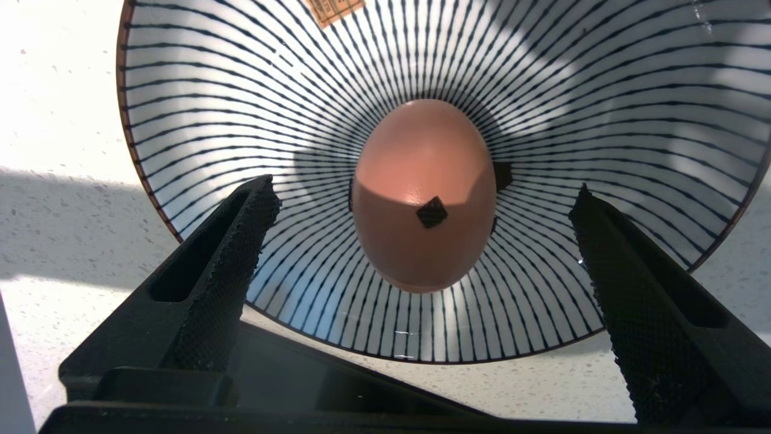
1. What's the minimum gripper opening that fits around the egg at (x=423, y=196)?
My estimate is 4.2 cm.
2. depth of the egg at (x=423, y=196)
Somewhere near 10.3 cm.
